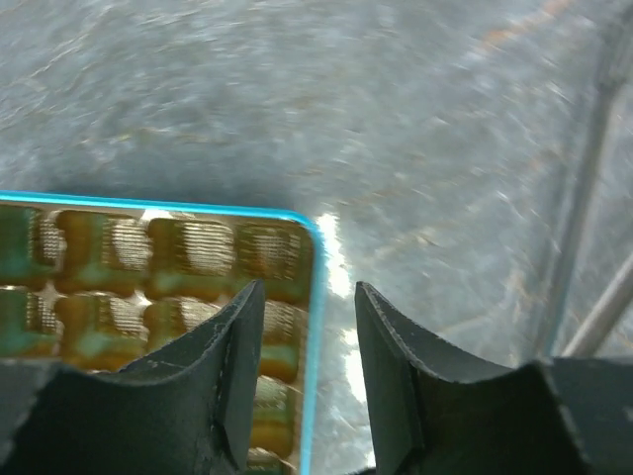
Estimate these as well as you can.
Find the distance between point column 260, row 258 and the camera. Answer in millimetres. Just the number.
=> 244
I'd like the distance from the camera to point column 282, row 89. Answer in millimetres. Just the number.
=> 242
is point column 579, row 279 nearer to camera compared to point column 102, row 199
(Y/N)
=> N
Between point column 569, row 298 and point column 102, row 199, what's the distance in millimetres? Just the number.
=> 315
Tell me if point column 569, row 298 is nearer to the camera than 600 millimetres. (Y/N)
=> Y
